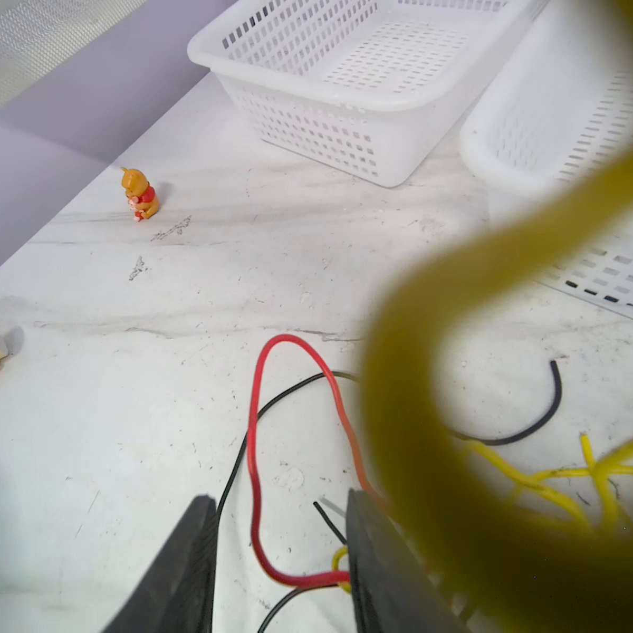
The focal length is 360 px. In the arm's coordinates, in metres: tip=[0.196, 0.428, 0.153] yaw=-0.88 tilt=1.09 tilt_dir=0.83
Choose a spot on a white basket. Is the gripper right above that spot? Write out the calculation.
White basket: at (574, 99)
Spot straight below the gripper: (334, 541)
Gap right in the image ≈ 0.240 m
Gap up in the image ≈ 0.298 m
Image right, in the arm's axes = (cos(yaw), sin(yaw)) = (cos(-0.88), sin(-0.88)) = (0.637, -0.771)
Image up, in the arm's axes = (-sin(yaw), cos(yaw)) = (0.771, 0.637)
Move = gap right * image right + gap up * image up = 0.240 * (0.637, -0.771) + 0.298 * (0.771, 0.637) = (0.383, 0.005) m
Goal = tip + move = (0.196, 0.428) + (0.383, 0.005) = (0.579, 0.433) m
Distance to move = sqrt(0.383^2 + 0.005^2) = 0.383 m
Lined up (within 0.02 m)? 0.383 >= 0.02, so no
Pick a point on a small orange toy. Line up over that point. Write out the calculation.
Small orange toy: at (141, 194)
Spot straight below the gripper: (334, 541)
Gap right in the image ≈ -0.171 m
Gap up in the image ≈ 0.294 m
Image right, in the arm's axes = (cos(yaw), sin(yaw)) = (cos(-0.88), sin(-0.88)) = (0.637, -0.771)
Image up, in the arm's axes = (-sin(yaw), cos(yaw)) = (0.771, 0.637)
Move = gap right * image right + gap up * image up = -0.171 * (0.637, -0.771) + 0.294 * (0.771, 0.637) = (0.118, 0.319) m
Goal = tip + move = (0.196, 0.428) + (0.118, 0.319) = (0.314, 0.747) m
Distance to move = sqrt(0.118^2 + 0.319^2) = 0.340 m
Already lined up (within 0.02 m)? 0.340 >= 0.02, so no
